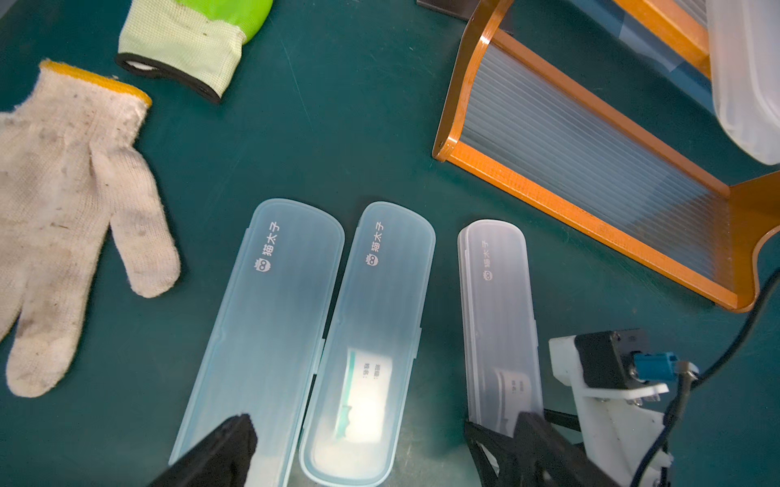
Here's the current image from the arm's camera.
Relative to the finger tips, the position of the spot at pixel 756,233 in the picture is higher.
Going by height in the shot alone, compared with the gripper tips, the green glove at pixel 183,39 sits higher.
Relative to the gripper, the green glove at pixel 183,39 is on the left.
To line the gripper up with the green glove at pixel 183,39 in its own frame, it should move 161 millimeters to the left and 135 millimeters up.
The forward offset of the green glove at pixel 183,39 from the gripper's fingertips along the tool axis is 205 millimeters.
